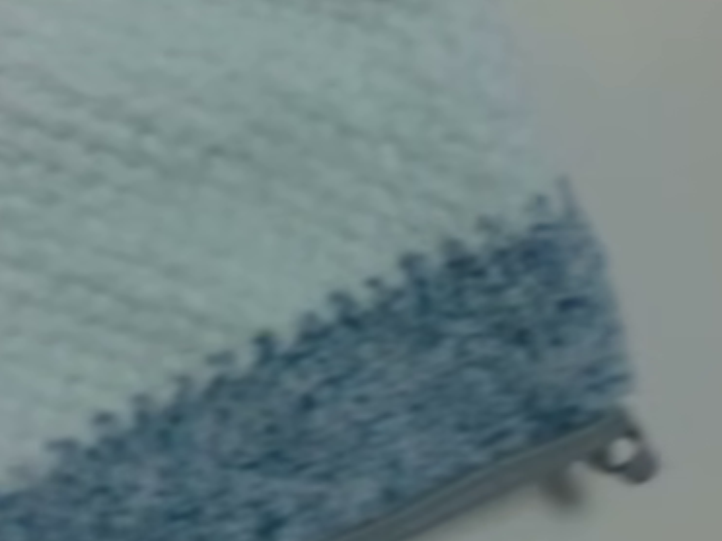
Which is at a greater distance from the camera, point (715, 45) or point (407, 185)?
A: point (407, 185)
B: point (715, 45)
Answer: B: point (715, 45)
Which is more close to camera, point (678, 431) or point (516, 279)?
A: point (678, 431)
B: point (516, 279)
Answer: B: point (516, 279)
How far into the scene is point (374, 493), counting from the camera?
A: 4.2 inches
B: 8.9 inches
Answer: B: 8.9 inches
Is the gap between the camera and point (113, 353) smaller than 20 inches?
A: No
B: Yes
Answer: B: Yes
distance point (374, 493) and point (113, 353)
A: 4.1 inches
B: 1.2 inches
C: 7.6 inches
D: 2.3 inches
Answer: D: 2.3 inches
